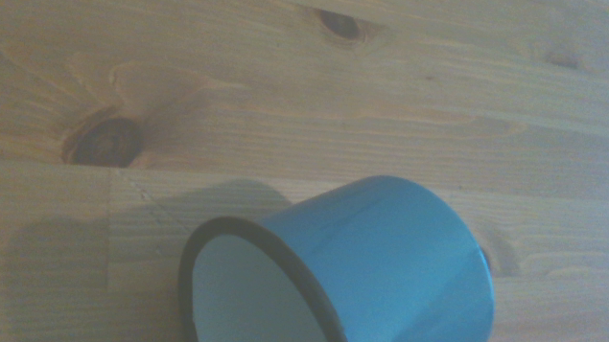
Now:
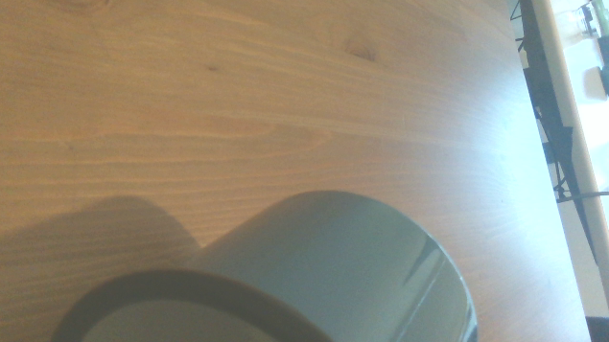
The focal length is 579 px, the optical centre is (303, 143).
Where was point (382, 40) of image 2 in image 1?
[586, 51]
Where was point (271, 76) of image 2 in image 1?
[475, 82]
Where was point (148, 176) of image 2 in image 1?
[385, 143]
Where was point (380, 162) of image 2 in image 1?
[577, 151]
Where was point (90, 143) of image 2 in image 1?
[353, 121]
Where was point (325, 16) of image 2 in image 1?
[527, 36]
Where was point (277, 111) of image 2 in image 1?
[478, 107]
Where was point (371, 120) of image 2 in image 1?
[570, 117]
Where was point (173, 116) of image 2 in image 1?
[401, 108]
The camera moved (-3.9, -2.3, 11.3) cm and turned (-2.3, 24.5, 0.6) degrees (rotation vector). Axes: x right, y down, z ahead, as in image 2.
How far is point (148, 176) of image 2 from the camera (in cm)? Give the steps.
Same point in image 1: (385, 143)
Lens distortion: small
Corrected for the turn = (385, 143) rotated by (2.3, -24.5, -0.6) degrees = (132, 119)
Shift in y = 119 - 176 = -57 px
Pixels from centre = 119 - 143 = -24 px
Depth = (focal length · move down - pixels from centre · move ahead) / shift = (579 · (-2.3) - (-24) · 11.3) / (-57) = (-1331.7 - (-271.2)) / (-57) = -1060.5 / (-57) = 18.6 cm
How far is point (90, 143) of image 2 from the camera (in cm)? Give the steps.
Same point in image 1: (353, 121)
Lens distortion: small
Corrected for the turn = (353, 121) rotated by (2.3, -24.5, -0.6) degrees = (97, 96)
Shift in y = 96 - 143 = -47 px
Pixels from centre = 96 - 143 = -47 px
Depth = (focal length · move down - pixels from centre · move ahead) / shift = (579 · (-2.3) - (-47) · 11.3) / (-47) = (-1331.7 - (-531.1)) / (-47) = -800.6 / (-47) = 17.0 cm
